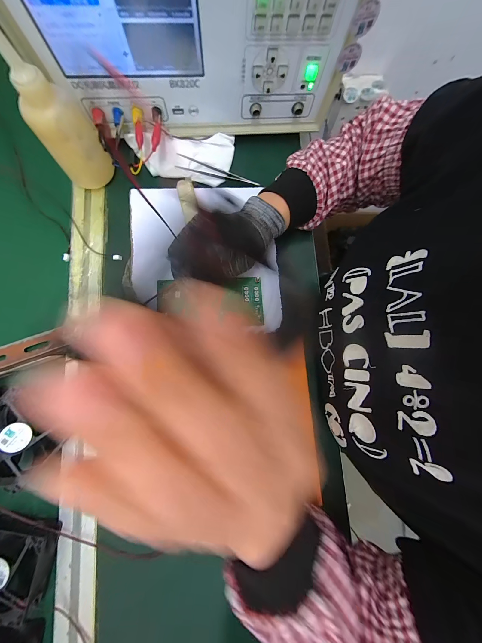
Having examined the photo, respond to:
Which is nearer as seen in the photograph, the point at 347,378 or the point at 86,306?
the point at 347,378

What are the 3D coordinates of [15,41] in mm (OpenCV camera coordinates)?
(-224, -278, 225)

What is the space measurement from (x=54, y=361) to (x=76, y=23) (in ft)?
1.17

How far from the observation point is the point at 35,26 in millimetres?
220

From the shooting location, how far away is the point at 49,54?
23.9 cm

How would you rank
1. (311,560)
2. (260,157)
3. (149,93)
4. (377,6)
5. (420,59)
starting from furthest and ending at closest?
1. (420,59)
2. (260,157)
3. (149,93)
4. (377,6)
5. (311,560)

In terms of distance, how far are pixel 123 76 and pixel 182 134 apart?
8.6 centimetres

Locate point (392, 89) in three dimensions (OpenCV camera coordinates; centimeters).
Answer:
(31.7, -48.5, 47.3)

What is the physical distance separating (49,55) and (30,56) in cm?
1.8

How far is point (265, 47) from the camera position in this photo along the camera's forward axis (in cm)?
24.9

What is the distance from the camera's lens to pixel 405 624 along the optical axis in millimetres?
162

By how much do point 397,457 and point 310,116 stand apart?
0.43 meters

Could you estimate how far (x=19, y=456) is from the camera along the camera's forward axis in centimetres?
23.9

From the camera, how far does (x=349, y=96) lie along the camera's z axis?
42.8 cm

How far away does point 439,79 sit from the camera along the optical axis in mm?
461

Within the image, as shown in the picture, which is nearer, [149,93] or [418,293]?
[418,293]

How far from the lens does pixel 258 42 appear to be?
245 mm

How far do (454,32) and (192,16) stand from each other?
504 mm

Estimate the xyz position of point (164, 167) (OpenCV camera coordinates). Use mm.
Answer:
(-110, -222, 326)

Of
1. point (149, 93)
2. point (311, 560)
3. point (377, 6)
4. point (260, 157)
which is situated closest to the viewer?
point (311, 560)

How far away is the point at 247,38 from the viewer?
0.24 meters

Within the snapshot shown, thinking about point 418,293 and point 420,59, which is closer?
point 418,293

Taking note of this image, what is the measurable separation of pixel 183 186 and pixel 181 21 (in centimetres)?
14.4
